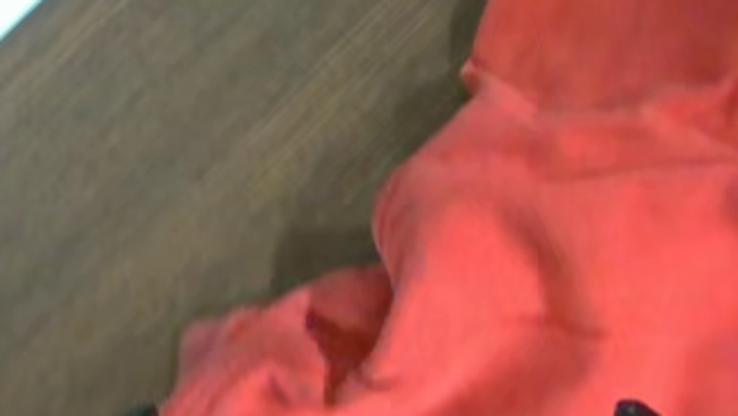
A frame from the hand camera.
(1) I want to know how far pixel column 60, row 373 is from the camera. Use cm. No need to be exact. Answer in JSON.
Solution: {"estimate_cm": 21}
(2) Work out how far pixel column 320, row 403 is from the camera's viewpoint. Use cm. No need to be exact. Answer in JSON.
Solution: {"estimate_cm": 17}
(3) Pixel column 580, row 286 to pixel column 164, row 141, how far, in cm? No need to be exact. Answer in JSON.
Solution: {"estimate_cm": 13}
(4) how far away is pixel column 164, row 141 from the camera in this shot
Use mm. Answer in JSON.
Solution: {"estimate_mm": 223}
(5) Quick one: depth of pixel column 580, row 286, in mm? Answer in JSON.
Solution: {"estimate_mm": 171}
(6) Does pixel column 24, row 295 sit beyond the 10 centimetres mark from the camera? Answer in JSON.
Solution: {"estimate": true}
